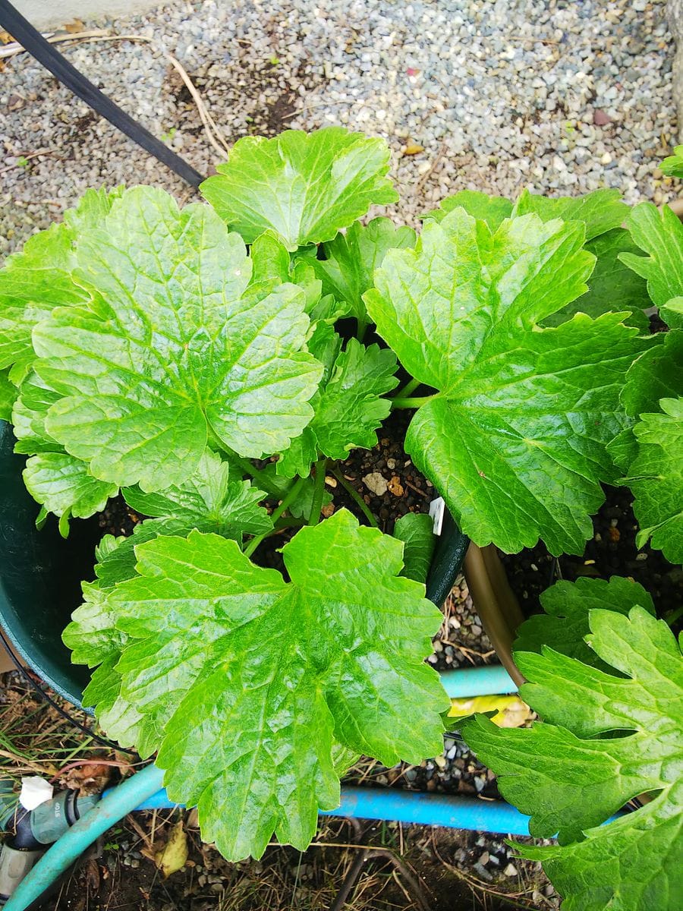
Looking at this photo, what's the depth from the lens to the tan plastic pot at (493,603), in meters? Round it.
0.60 metres.

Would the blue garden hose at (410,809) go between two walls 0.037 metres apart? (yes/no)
Yes.

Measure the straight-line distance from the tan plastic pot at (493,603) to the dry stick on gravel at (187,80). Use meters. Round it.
0.57 metres.

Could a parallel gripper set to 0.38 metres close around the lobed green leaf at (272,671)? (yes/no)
Yes.

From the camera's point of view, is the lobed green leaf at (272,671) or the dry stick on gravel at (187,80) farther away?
The dry stick on gravel.

